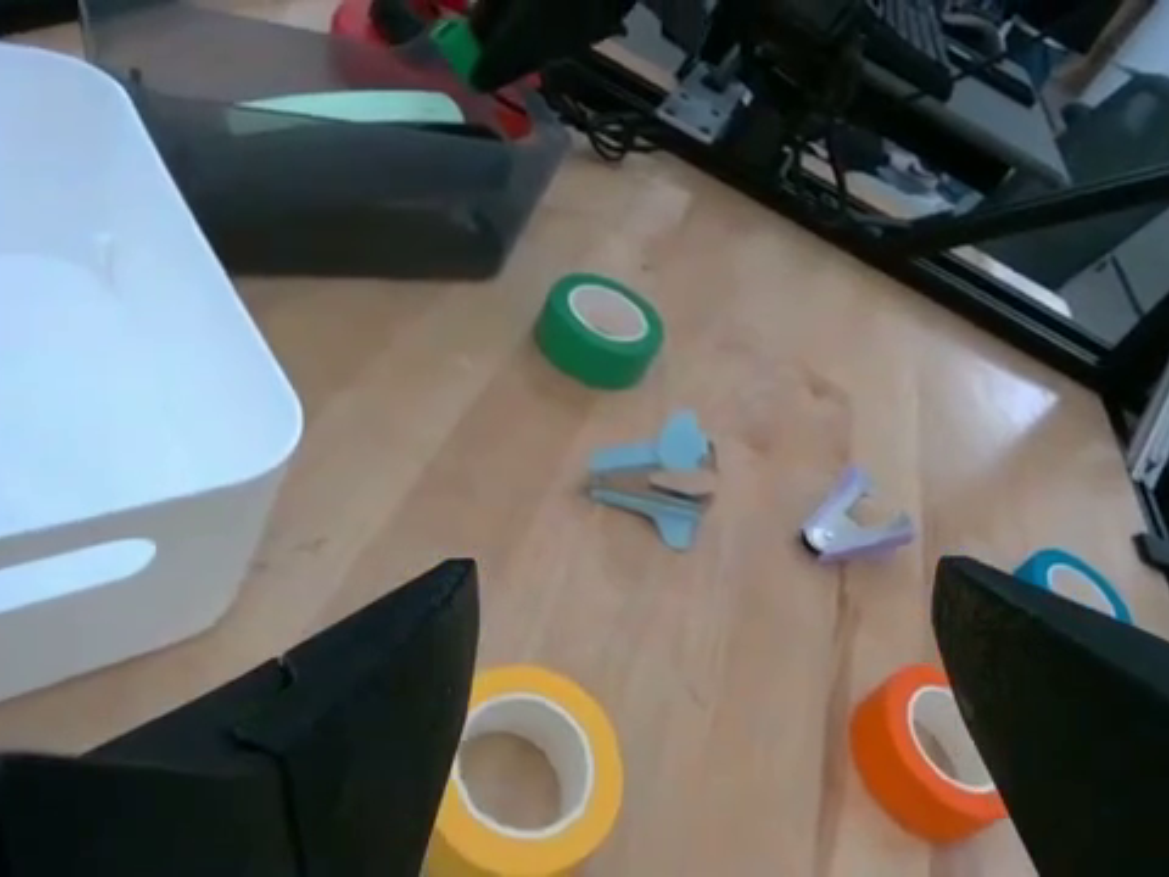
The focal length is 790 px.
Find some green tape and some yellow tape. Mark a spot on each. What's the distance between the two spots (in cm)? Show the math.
Green tape: pixel (600, 325), depth ≈ 38.9 cm
Yellow tape: pixel (529, 705), depth ≈ 24.0 cm
Difference across the image ≈ 14.0 cm
Depth difference = 38.9 - 24.0 = 14.9 cm
Total distance = √(difference across the image² + depth difference²) = √(14.0² + 14.9²) = 20.4 cm
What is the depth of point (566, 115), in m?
0.561
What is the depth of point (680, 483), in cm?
33.9
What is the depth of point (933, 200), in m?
0.725
